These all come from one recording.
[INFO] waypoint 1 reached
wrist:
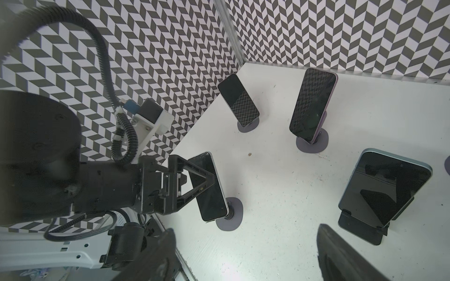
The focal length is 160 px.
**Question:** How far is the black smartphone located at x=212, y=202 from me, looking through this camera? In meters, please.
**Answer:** ~0.375 metres

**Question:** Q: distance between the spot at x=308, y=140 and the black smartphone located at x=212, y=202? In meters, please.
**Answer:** ~0.273 metres

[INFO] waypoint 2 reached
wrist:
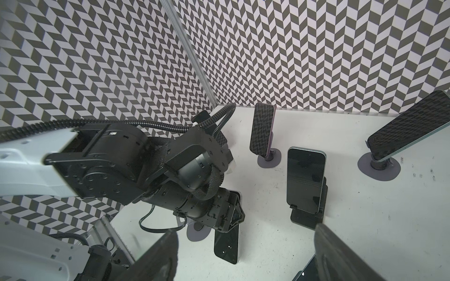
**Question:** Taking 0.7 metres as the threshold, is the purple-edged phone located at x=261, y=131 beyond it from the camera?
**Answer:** no

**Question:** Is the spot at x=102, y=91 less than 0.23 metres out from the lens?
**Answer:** no

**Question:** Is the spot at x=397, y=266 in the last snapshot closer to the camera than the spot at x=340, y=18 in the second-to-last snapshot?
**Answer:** yes

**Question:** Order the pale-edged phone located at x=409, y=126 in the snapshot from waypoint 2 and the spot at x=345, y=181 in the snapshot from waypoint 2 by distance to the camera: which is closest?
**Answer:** the pale-edged phone located at x=409, y=126 in the snapshot from waypoint 2

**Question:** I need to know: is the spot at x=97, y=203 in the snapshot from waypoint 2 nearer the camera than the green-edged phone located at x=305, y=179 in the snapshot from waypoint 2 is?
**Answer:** no

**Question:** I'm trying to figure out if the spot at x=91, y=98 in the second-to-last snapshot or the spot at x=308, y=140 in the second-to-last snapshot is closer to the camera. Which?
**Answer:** the spot at x=308, y=140 in the second-to-last snapshot

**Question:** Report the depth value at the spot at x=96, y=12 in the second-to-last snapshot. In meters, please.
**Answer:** ~0.418 metres

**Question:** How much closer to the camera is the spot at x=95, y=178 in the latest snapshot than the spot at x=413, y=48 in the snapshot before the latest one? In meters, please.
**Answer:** 0.212 metres

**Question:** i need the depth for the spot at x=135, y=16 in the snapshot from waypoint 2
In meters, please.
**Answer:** ~0.587 metres

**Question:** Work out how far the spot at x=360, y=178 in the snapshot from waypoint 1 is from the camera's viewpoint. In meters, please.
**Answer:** ~0.245 metres

